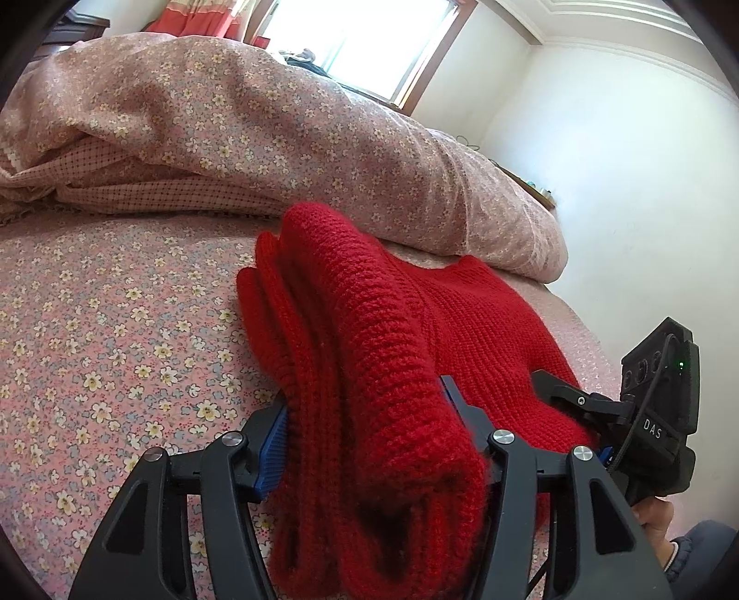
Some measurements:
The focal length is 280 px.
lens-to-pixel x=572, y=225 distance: 146.3 centimetres.
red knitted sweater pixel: x=370, y=333
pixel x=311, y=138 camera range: 22.4 centimetres.
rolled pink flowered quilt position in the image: x=231, y=116
